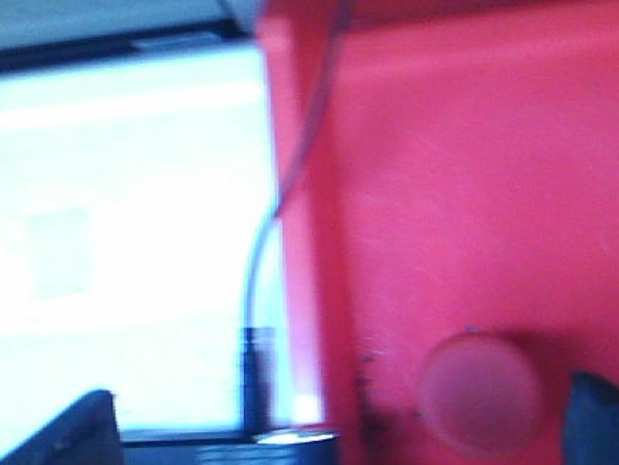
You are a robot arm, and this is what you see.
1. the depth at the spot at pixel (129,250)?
31.4 cm
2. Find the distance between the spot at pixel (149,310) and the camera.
30.8 cm
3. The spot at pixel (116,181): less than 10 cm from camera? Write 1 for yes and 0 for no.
0
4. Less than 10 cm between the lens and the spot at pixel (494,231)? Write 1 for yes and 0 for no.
0
